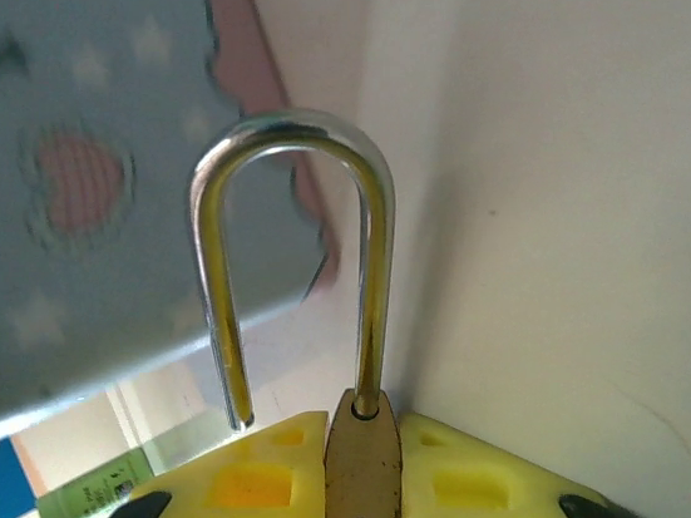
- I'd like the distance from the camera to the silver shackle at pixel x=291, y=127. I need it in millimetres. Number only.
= 59
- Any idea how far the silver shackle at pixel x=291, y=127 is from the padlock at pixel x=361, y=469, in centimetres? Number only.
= 5.4
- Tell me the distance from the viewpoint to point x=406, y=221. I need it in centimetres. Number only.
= 7.3
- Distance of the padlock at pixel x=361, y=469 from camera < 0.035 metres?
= No
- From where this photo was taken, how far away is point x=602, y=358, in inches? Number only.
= 2.1
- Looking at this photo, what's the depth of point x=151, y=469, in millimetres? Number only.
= 545
